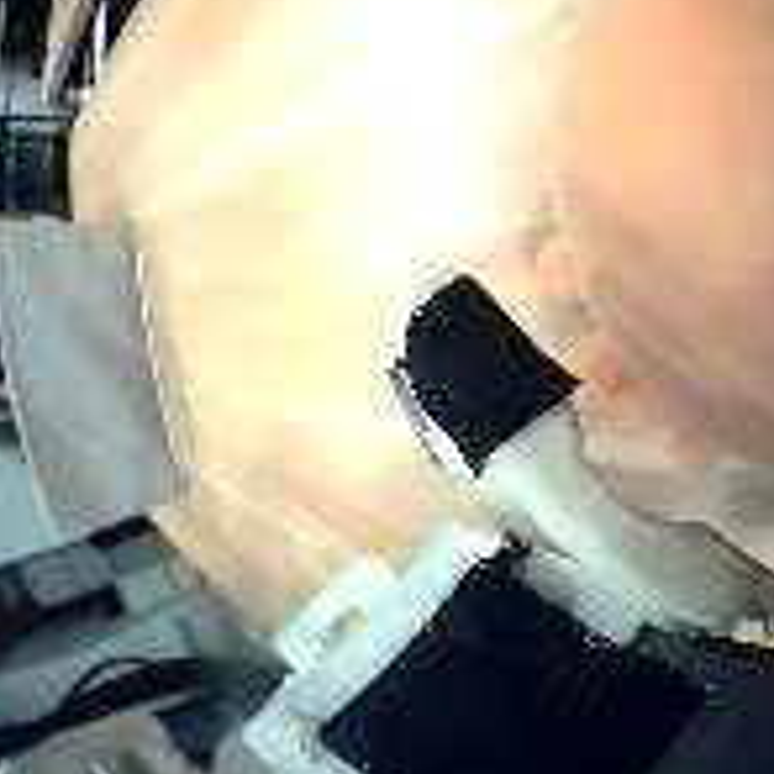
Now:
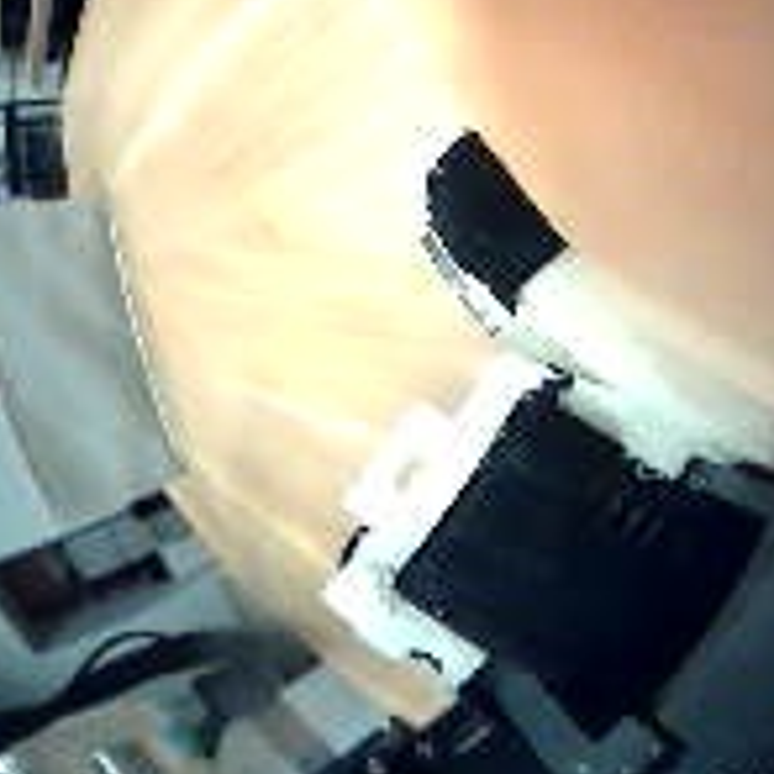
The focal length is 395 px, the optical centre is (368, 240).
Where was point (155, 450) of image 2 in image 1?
[161, 470]
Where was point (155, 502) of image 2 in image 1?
[124, 531]
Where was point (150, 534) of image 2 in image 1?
[108, 566]
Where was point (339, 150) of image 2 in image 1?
[414, 214]
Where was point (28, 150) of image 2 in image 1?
[17, 163]
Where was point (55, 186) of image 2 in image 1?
[49, 205]
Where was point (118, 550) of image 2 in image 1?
[76, 579]
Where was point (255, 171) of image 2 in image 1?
[331, 221]
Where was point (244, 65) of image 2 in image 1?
[328, 138]
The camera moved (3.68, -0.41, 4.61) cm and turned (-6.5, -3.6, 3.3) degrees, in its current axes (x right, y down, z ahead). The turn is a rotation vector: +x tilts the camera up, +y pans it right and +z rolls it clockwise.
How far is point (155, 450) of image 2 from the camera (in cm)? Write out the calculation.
In image 1: (161, 470)
Lens distortion: too large to triangulate
Depth: about 35.7 cm
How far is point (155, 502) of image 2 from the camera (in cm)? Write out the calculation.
In image 1: (124, 531)
Lens distortion: too large to triangulate
Depth: about 220.4 cm
